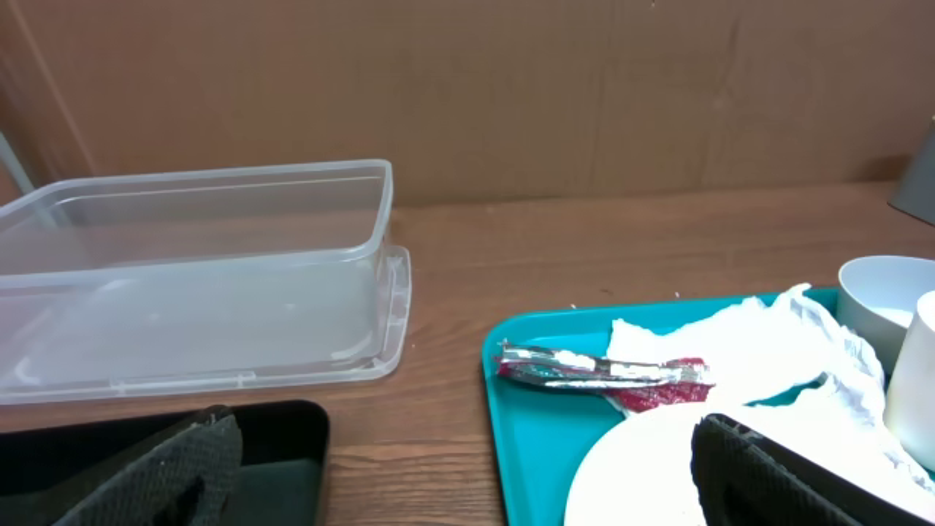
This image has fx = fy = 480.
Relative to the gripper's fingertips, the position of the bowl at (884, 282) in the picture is higher.
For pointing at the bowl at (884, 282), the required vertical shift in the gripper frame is down.
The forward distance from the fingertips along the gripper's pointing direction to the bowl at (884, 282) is 25.1 centimeters.
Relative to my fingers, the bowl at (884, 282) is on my right.
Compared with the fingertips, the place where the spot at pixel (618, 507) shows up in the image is lower.
